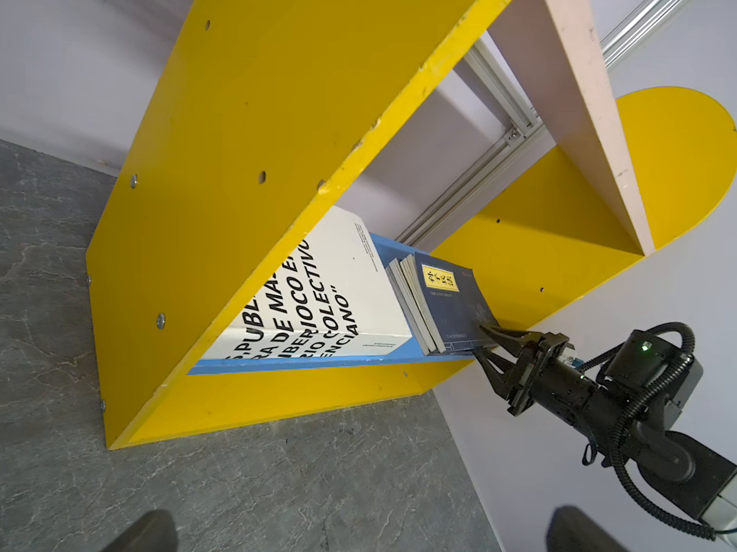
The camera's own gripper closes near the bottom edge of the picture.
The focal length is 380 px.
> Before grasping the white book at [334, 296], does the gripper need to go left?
Yes
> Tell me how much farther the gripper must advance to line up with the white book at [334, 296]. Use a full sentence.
Projected onto the approach axis, the distance from the fingertips to the white book at [334, 296] comes to 24.8 cm.
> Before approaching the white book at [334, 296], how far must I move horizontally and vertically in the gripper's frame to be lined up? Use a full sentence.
To center the white book at [334, 296] on the tool axis, the gripper moves 1.3 cm to the left and 4.7 cm down.
